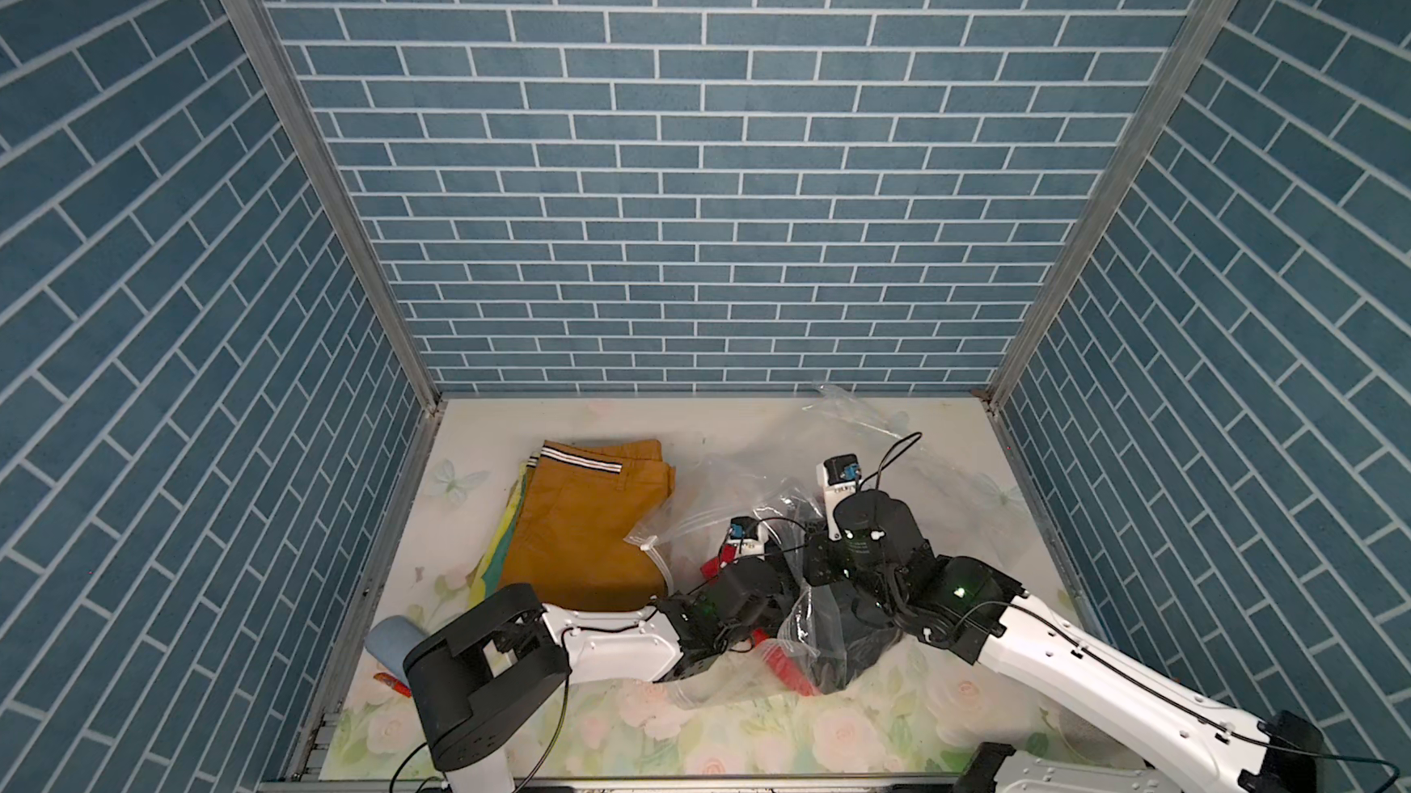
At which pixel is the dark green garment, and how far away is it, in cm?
(491, 586), 87.4 cm
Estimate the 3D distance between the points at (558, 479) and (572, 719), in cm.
34.7
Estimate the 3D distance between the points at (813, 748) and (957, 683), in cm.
24.0
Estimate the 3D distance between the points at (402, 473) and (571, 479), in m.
0.440
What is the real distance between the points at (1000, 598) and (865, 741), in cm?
41.1
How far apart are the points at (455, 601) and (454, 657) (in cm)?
50.5
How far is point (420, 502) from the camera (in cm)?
106.0
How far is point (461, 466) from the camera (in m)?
1.120
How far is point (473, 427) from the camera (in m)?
1.186
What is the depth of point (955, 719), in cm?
84.4
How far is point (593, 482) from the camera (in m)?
0.938
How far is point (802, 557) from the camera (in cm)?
69.6
